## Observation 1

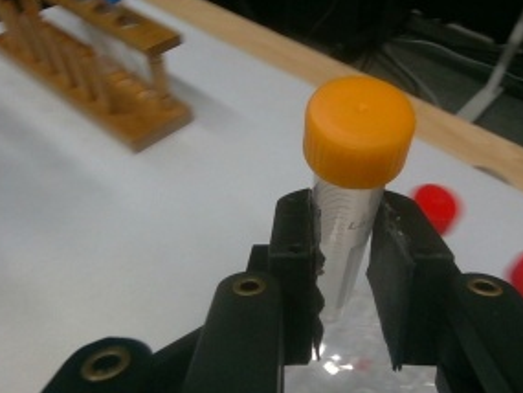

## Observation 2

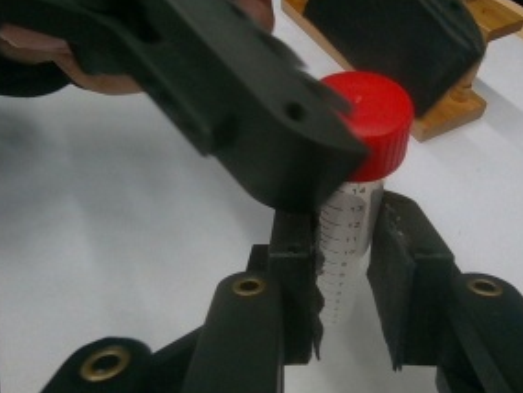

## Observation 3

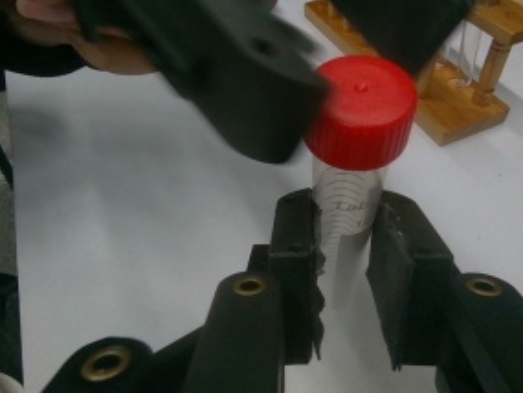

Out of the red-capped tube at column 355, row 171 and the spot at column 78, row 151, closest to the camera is the red-capped tube at column 355, row 171.
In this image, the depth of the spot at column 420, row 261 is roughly seven centimetres.
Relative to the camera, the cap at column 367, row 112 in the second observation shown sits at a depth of six centimetres.
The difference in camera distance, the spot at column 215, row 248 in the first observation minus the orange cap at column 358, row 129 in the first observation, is twenty-three centimetres.
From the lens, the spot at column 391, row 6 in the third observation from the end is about one hundred forty-eight centimetres away.
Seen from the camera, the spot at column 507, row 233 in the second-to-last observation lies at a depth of twenty-five centimetres.
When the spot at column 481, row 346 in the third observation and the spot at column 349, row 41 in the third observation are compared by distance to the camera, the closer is the spot at column 481, row 346 in the third observation.
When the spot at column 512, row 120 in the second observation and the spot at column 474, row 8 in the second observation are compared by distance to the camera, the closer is the spot at column 474, row 8 in the second observation.
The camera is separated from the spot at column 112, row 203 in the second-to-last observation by twenty-nine centimetres.
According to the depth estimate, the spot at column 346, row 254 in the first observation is nine centimetres from the camera.
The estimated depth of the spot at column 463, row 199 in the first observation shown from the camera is thirty-three centimetres.
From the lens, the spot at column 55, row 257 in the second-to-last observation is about twenty-six centimetres away.
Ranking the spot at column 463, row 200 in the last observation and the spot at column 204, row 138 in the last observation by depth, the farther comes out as the spot at column 204, row 138 in the last observation.
